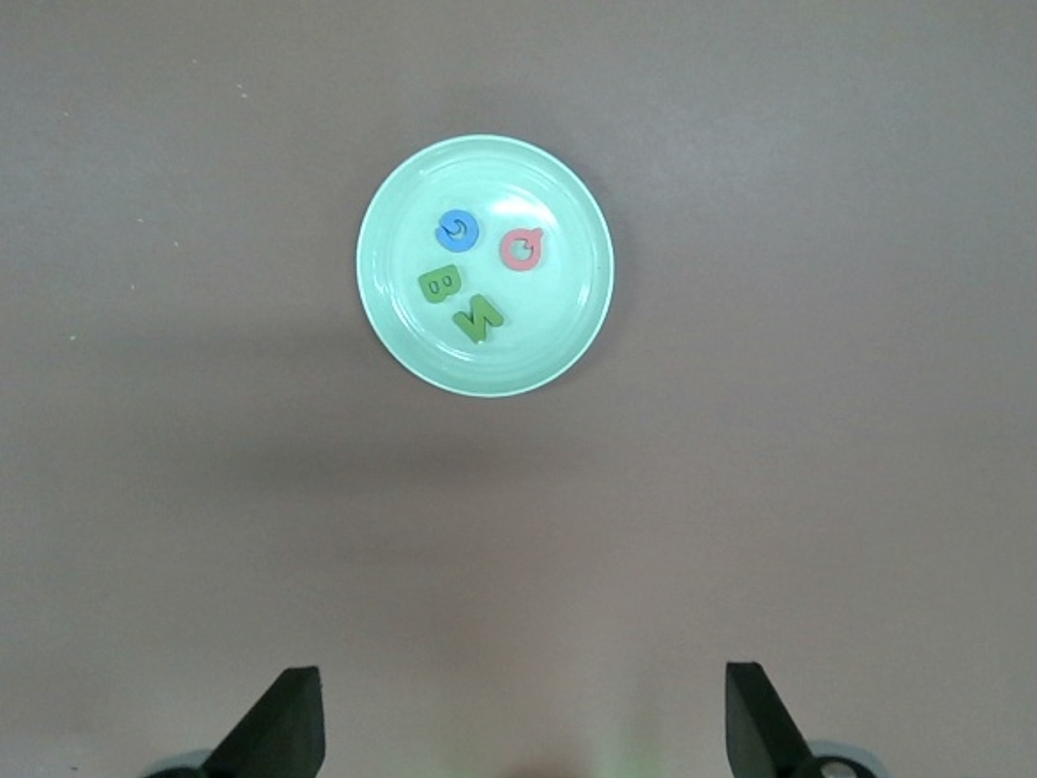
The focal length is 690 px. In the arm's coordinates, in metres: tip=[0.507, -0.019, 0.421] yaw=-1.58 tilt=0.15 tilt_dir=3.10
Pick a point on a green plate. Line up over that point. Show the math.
Green plate: pixel (566, 338)
Spot straight below the gripper: (552, 368)
Gap right in the picture ≈ 0.012 m
Gap up in the picture ≈ 0.023 m
Picture right, in the arm's axes = (cos(yaw), sin(yaw)) = (cos(-1.58), sin(-1.58)) = (-0.009, -1.000)
Picture up, in the arm's axes = (-sin(yaw), cos(yaw)) = (1.000, -0.009)
Move = gap right × picture right + gap up × picture up = 0.012 × (-0.009, -1.000) + 0.023 × (1.000, -0.009) = (0.023, -0.012) m
New position = tip + move = (0.507, -0.019) + (0.023, -0.012) = (0.530, -0.031) m
Distance to move = √(0.023² + (-0.012)²) = 0.026 m
Lined up before the move (within 0.02 m)? 0.026 ≥ 0.02, so no
